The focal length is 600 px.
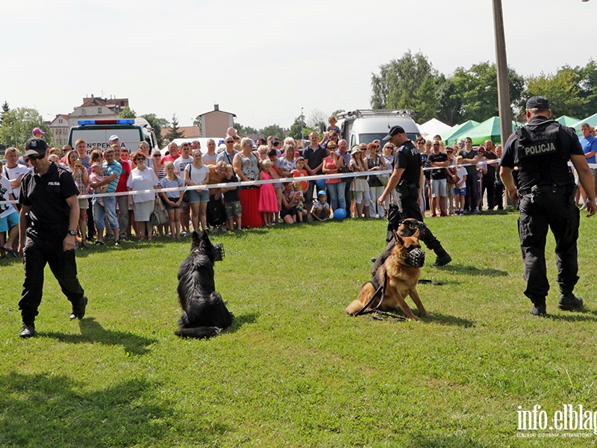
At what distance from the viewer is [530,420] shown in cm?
401

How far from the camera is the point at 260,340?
19.7 feet

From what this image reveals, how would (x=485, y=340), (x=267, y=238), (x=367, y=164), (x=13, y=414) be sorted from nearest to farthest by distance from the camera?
(x=13, y=414) < (x=485, y=340) < (x=267, y=238) < (x=367, y=164)

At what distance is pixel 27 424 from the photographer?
4280 millimetres

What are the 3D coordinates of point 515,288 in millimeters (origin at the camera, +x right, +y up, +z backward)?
(2769, -825, -7614)

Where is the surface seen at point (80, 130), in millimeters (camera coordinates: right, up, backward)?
(-6168, 2655, -16914)

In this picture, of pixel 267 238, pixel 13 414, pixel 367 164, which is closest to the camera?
pixel 13 414

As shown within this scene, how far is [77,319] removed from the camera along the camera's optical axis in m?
7.08

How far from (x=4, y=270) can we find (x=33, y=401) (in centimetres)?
633

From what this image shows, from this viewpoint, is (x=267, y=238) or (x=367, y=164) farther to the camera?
(x=367, y=164)

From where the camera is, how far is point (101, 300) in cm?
798

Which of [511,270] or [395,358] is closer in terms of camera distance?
[395,358]

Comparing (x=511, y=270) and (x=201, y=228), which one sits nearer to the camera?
(x=511, y=270)

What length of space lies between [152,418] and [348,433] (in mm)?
1426

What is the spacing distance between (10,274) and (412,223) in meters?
6.81

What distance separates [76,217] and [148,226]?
6.33 metres

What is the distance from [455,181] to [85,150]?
9257 mm

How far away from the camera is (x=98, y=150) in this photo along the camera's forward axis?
12912mm

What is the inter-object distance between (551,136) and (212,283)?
393 centimetres

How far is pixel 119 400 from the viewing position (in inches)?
182

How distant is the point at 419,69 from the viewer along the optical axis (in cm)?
7923

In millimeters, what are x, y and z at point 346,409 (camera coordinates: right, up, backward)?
(346, -1334, -4289)

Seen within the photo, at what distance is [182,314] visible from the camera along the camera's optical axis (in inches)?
251
